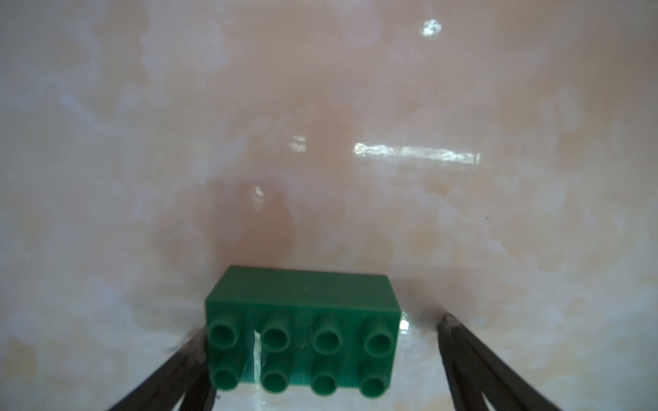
Give the sideways, vertical and forward/back distances from the fingertips to the green brick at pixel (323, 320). Answer: The gripper-frame move from the fingertips to the green brick is 0.002 m to the left, 0.024 m up and 0.013 m back.
